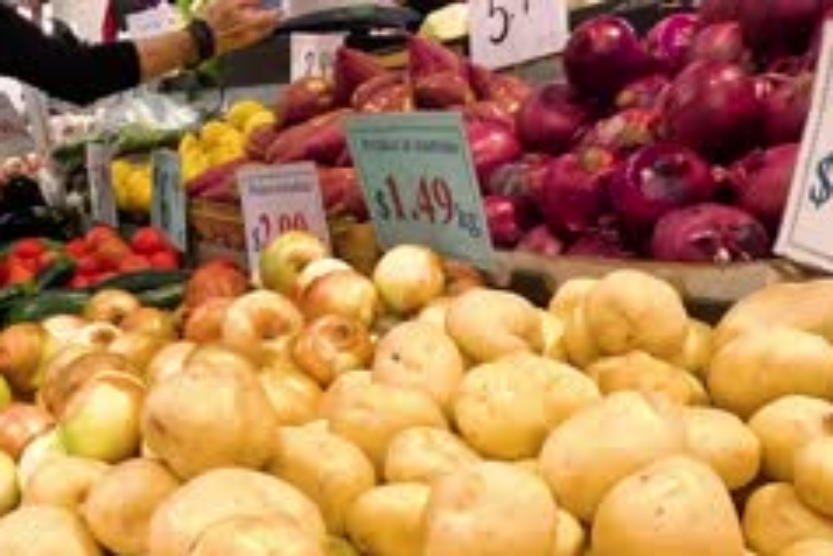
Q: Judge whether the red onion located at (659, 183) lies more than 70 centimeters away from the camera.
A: Yes
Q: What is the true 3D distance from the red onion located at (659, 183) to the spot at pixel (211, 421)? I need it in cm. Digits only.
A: 51.3
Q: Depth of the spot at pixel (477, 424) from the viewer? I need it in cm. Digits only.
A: 95.5
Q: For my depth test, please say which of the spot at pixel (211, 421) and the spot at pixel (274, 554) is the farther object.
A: spot at pixel (211, 421)
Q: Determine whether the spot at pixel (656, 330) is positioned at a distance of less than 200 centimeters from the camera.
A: Yes
